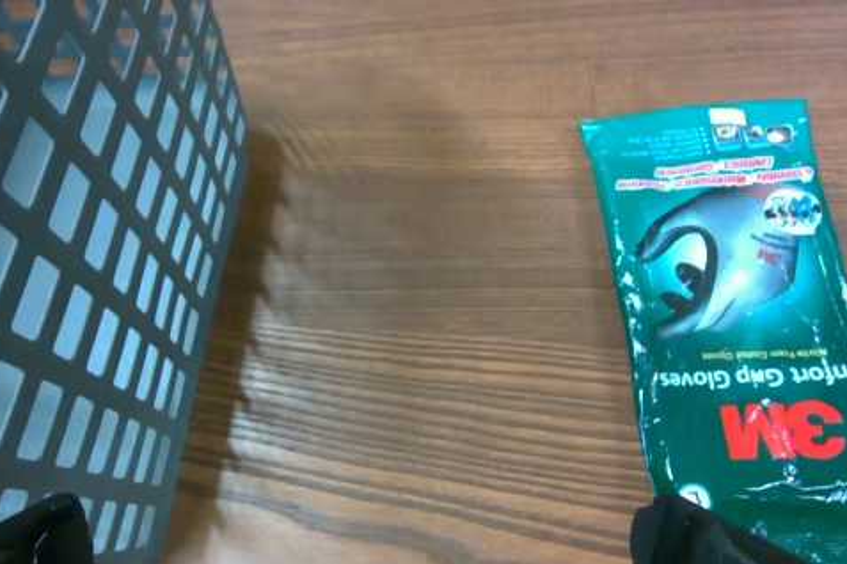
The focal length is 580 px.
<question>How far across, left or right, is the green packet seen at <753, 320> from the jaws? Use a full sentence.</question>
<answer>To line the gripper up with the green packet seen at <753, 320>, it needs to move 21.8 cm right.</answer>
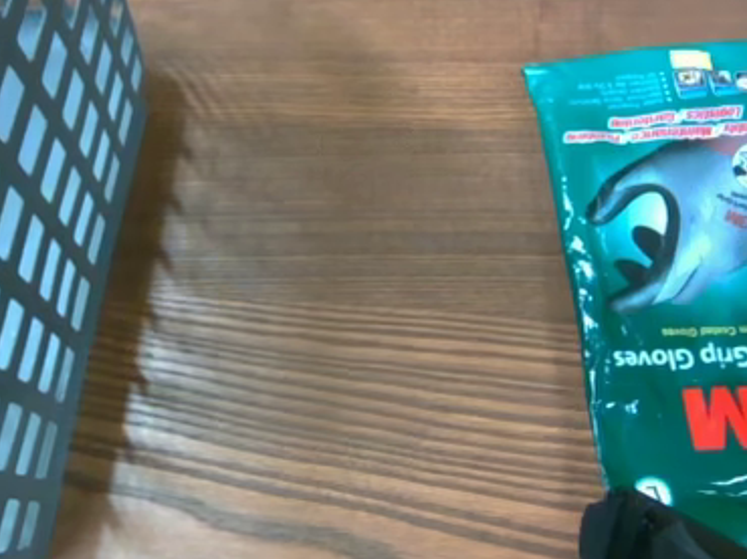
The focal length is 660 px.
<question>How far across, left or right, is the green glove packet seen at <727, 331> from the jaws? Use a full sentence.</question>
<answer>To line the gripper up with the green glove packet seen at <727, 331>, it needs to move 21.7 cm right.</answer>
